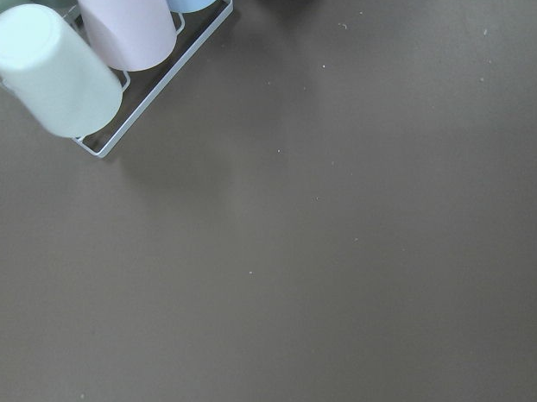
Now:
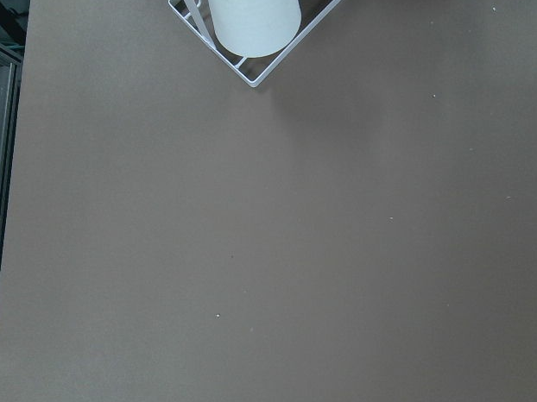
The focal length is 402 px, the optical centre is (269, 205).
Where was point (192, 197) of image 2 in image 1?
[47, 275]
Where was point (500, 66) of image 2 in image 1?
[335, 118]
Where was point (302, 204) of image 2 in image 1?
[161, 270]
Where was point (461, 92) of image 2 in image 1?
[302, 146]
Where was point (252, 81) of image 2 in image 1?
[97, 153]
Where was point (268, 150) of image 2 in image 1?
[121, 219]
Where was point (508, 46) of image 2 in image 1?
[340, 99]
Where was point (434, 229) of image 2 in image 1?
[291, 278]
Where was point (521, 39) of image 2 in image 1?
[352, 91]
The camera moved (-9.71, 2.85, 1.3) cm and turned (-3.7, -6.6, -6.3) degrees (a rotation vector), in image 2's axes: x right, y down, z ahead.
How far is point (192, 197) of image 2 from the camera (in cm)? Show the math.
Same point in image 1: (47, 275)
Lens distortion: small
With the camera's turn undone = (47, 275) rotated by (3.7, 6.6, 6.3) degrees = (101, 225)
Shift in x = 101 - 192 = -91 px
Pixels from centre = 101 - 269 = -168 px
Depth = (focal length × move right - pixels from centre × move ahead) / shift = (402 × (-9.71) - (-168) × 1.3) / (-91) = (-3903.42 - (-218.4)) / (-91) = -3685.02 / (-91) = 40.5 cm
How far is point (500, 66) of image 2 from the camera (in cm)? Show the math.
Same point in image 1: (335, 118)
Lens distortion: small
With the camera's turn undone = (335, 118) rotated by (3.7, 6.6, 6.3) degrees = (396, 98)
Shift in x = 396 - 500 = -104 px
Pixels from centre = 396 - 269 = 127 px
Depth = (focal length × move right - pixels from centre × move ahead) / shift = (402 × (-9.71) - 127 × 1.3) / (-104) = (-3903.42 - 165.1) / (-104) = -4068.52 / (-104) = 39.1 cm
